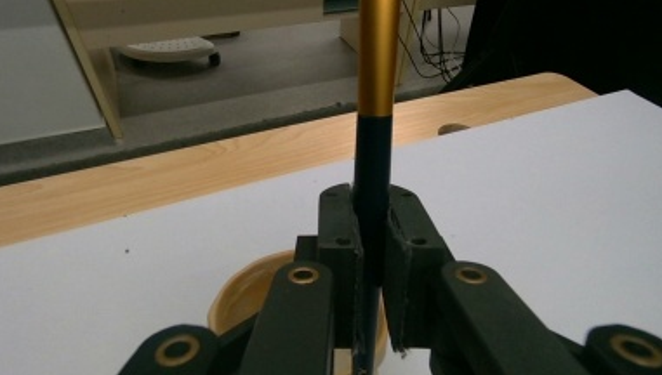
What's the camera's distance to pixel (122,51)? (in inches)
61.7
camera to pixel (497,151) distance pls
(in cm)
37.5
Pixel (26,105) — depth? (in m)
1.095
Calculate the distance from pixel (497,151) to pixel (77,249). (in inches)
14.7
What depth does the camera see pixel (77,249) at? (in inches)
10.5
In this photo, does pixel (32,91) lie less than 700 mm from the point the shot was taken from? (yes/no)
No
